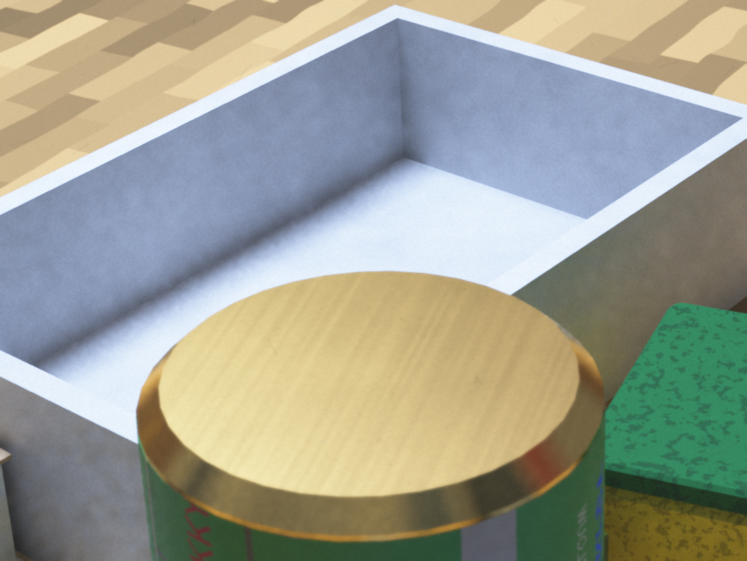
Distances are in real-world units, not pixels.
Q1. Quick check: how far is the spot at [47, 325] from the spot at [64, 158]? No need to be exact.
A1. About 124 mm.

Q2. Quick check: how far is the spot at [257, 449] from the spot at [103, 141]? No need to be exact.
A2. About 364 mm.

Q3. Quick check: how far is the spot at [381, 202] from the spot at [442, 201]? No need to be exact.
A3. About 18 mm.

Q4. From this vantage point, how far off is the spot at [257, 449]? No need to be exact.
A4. I'd say 313 mm.

